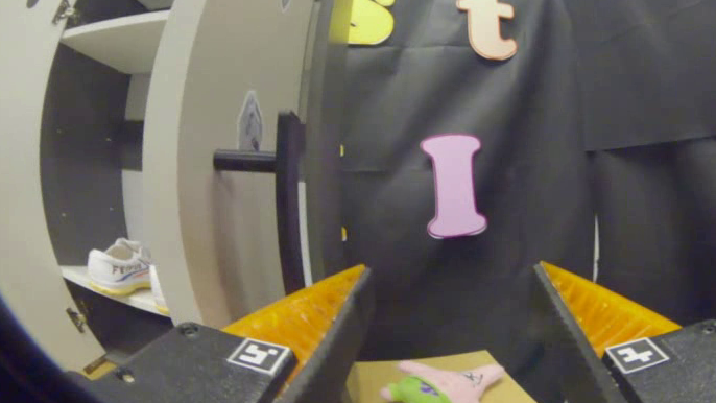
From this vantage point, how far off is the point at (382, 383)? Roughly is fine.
The camera is 68 cm from the point at (382, 383).
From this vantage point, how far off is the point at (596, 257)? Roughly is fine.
The camera is 88 cm from the point at (596, 257).
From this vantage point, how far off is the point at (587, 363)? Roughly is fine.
The camera is 7 cm from the point at (587, 363).
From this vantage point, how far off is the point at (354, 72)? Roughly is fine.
The camera is 86 cm from the point at (354, 72).
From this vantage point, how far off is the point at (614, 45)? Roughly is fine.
The camera is 65 cm from the point at (614, 45).
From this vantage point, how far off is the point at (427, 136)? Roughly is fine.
The camera is 87 cm from the point at (427, 136).
